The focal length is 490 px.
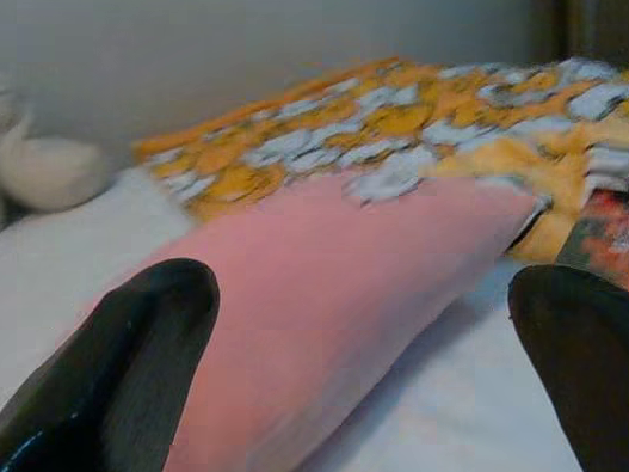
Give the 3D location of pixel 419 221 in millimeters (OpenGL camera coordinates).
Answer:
(81, 11, -371)

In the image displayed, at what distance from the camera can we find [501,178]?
1.733 feet

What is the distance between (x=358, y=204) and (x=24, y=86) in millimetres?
965

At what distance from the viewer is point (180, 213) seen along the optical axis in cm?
82.9

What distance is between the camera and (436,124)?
2.755 feet

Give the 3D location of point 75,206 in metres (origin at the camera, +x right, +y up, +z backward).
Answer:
(-0.485, 0.060, -0.998)

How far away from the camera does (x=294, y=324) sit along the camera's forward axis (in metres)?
0.309

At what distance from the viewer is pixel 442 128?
0.822 meters

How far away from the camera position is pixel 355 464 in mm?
331

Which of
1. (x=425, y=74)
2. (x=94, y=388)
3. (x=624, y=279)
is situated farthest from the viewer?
(x=425, y=74)

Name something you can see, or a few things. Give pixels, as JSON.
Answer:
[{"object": "wall", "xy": [239, 19]}]

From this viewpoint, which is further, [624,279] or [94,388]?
[624,279]

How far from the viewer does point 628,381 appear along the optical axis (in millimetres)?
68

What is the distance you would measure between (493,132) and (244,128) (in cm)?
58.7

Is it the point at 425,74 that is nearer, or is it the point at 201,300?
the point at 201,300

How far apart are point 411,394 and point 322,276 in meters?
0.121

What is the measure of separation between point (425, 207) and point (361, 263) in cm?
8.2

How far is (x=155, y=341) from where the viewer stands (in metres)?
0.074
